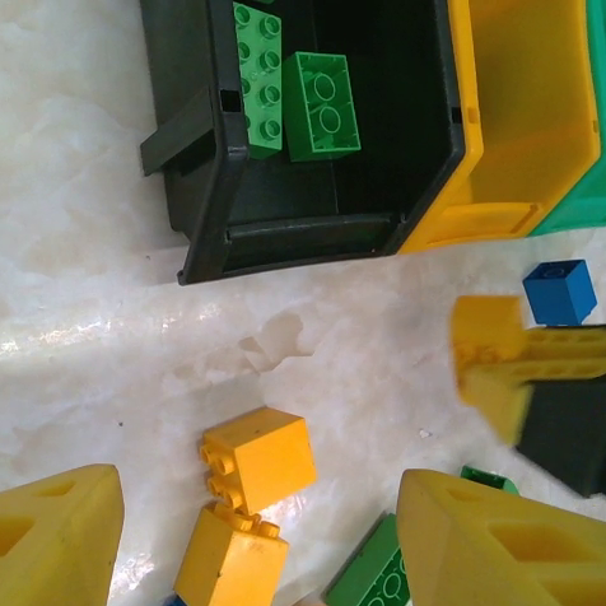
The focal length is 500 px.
### If the photo is flipped horizontally, on which side of the blue brick @ [560, 292] would the yellow brick @ [257, 455] appear: left or right?
Right

### If this shot were printed on clear film and looked at from the back, would the yellow brick @ [257, 455] appear on the left or right of the blue brick @ [560, 292]?
Right

### With one ping from a sonar on the camera, would it pick up the echo off the yellow brick @ [257, 455] before the one off the blue brick @ [560, 292]?
Yes

